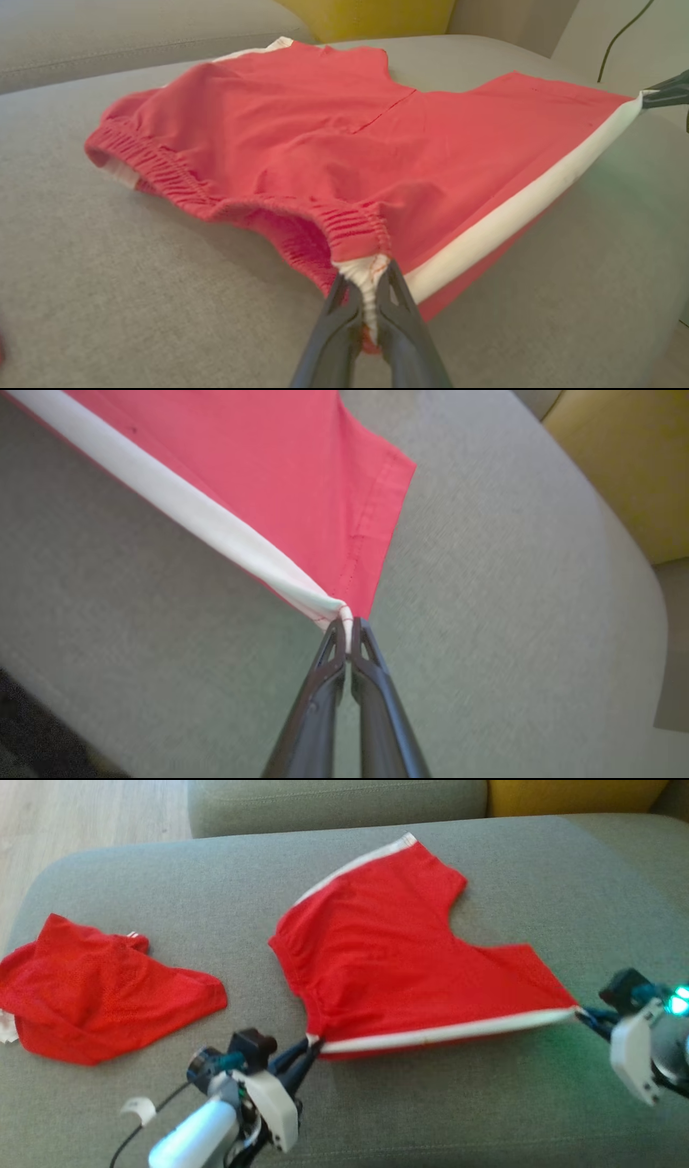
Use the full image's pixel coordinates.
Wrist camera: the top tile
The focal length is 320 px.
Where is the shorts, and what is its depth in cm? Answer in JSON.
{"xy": [355, 138], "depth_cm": 21.0}
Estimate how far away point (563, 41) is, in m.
0.819
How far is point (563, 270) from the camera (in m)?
0.213
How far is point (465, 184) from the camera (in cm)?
19.5
